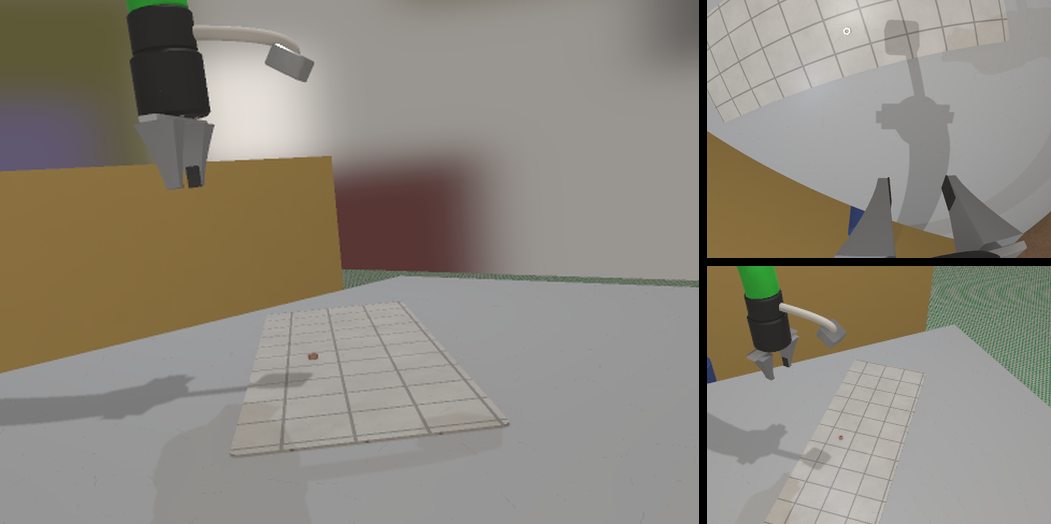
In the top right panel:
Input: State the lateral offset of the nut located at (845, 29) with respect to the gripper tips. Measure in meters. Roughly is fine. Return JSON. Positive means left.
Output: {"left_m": 0.07}
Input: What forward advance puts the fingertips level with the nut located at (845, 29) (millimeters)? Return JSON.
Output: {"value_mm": 198}
